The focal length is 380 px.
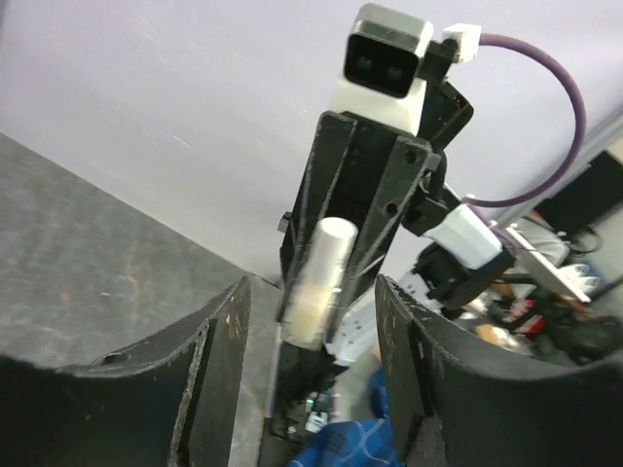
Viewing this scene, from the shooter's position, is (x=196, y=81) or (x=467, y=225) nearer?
(x=467, y=225)

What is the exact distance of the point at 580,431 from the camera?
40mm

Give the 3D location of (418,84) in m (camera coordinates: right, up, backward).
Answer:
(0.062, 0.092, -0.232)

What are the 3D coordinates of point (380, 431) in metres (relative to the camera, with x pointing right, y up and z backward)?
(0.117, -0.364, -0.702)

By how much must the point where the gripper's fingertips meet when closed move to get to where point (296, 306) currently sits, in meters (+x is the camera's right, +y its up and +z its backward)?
(-0.008, -0.016, -0.034)

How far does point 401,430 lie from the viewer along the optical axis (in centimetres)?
10.3

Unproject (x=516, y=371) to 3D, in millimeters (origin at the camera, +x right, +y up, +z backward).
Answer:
(33, -22, -62)

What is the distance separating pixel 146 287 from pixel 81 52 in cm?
44.4

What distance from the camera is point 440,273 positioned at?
56.8 cm

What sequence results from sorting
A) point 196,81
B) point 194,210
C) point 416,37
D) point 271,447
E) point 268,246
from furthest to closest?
1. point 268,246
2. point 194,210
3. point 196,81
4. point 271,447
5. point 416,37

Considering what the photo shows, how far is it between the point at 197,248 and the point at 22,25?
1.643ft

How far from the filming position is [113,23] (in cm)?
66.1

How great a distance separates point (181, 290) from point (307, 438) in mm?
354

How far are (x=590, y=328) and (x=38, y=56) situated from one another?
14.333 feet

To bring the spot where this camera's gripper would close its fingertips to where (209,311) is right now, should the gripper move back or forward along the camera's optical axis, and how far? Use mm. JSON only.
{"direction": "back", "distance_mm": 44}

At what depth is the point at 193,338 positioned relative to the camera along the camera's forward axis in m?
0.087

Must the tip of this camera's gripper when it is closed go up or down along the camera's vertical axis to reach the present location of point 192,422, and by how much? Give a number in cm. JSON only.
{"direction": "down", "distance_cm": 2.0}

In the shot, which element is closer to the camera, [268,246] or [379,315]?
[379,315]

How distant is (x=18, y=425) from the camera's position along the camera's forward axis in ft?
0.122

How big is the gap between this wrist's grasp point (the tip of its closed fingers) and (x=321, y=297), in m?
0.034

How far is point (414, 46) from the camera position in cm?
20.1

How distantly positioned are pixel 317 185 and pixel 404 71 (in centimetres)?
8.1

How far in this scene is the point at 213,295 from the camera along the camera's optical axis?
0.774 metres

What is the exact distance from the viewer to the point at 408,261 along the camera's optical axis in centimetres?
90.6

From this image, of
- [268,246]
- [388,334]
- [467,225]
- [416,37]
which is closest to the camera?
[388,334]

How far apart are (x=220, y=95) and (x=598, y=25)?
0.684 meters
